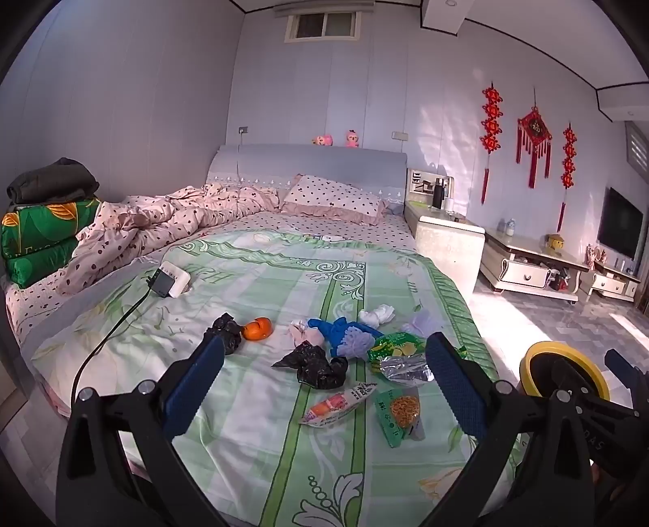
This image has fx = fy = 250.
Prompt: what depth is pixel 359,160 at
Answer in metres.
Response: 2.158 metres

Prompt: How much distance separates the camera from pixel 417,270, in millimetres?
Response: 788 millimetres

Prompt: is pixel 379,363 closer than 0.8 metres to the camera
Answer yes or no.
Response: yes

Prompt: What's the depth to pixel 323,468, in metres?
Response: 0.215 metres

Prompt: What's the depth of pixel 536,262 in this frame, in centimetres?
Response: 175.3 centimetres

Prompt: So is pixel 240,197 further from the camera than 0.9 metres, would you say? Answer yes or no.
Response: yes

